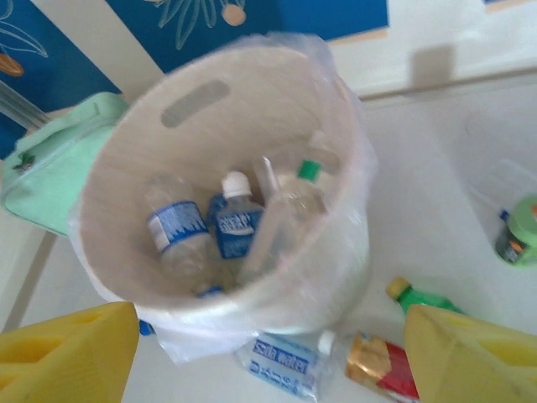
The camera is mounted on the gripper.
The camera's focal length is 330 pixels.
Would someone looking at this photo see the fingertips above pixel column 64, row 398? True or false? True.
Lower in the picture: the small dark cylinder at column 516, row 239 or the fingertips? The fingertips.
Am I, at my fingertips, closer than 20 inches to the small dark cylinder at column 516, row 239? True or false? True.
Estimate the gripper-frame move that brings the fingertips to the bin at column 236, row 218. 1.4 inches to the left; 4.0 inches down; 9.3 inches forward.
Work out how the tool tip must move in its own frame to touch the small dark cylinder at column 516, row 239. 10.7 inches to the right; 5.0 inches down; 9.3 inches forward.
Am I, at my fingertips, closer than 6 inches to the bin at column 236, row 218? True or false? False.
